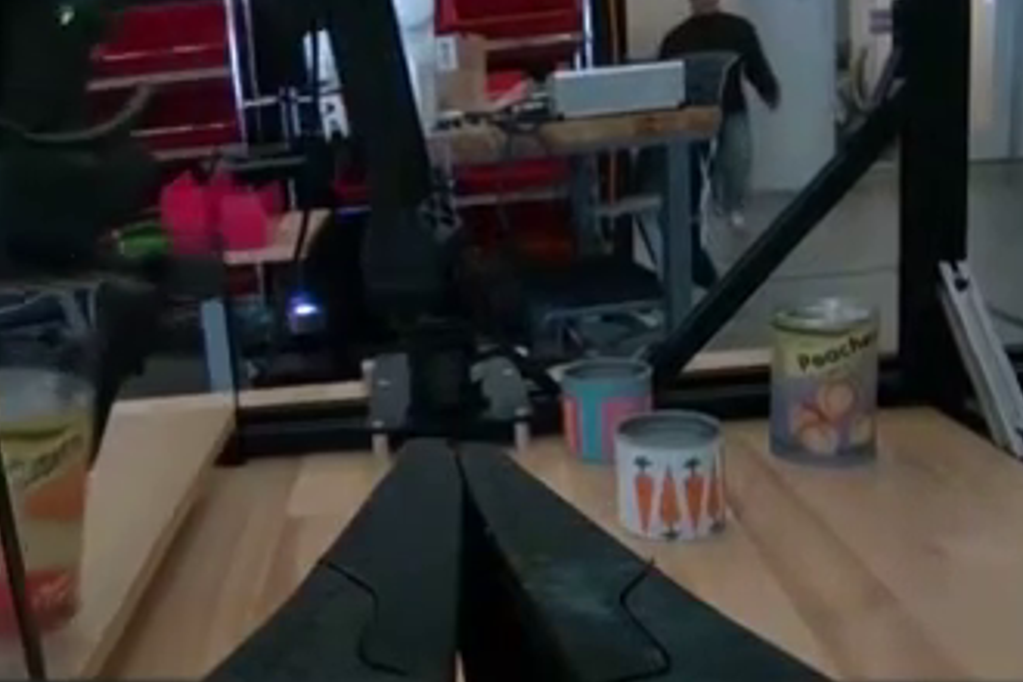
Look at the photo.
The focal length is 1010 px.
* **the can @ (823, 333) distance from viewpoint:** 64.7 centimeters
* **est. length of the can @ (823, 333):** 10.8 centimeters
* **gripper opening for the can @ (823, 333):** 6.4 centimeters
